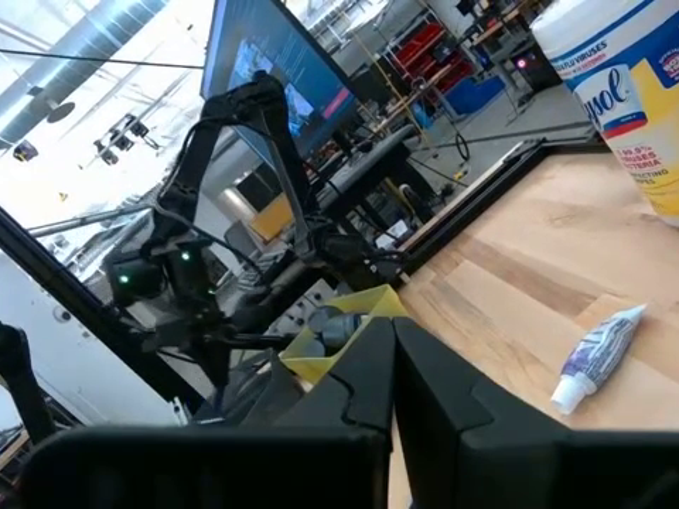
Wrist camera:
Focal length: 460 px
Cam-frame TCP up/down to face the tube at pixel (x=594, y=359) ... down
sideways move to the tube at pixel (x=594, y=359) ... 163 mm right
